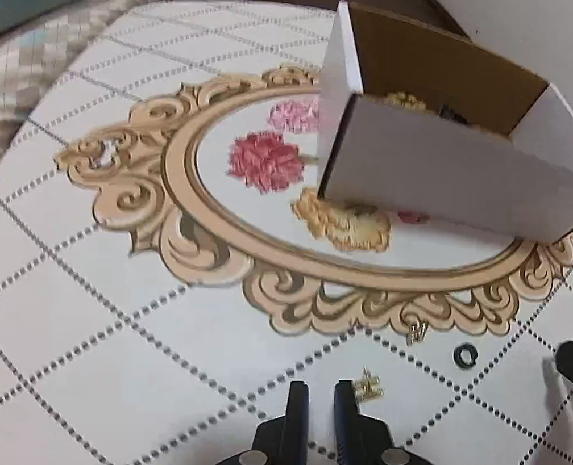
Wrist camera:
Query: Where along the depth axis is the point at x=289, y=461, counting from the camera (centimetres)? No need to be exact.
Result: ~6 centimetres
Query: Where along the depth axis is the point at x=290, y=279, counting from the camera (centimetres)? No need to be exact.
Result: ~16 centimetres
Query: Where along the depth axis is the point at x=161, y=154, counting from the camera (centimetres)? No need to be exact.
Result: ~19 centimetres
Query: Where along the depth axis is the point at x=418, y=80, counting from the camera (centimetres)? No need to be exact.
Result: ~23 centimetres
